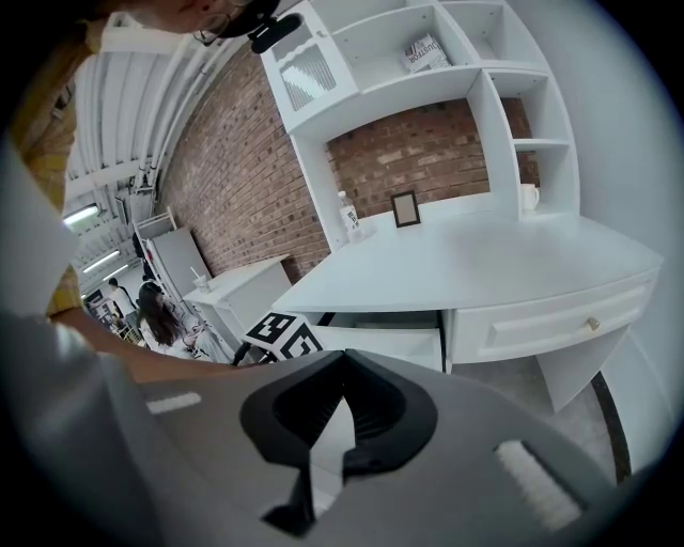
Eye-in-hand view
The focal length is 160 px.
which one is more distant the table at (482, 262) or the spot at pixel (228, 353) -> It's the spot at pixel (228, 353).
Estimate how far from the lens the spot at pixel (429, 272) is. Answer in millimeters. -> 289mm from the camera.
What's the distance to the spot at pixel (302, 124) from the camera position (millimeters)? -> The depth is 450mm.
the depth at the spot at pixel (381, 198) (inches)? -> It's 30.0in away.
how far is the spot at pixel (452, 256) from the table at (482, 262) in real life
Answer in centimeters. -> 6.6cm
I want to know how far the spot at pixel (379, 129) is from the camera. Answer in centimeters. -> The depth is 60.3cm.
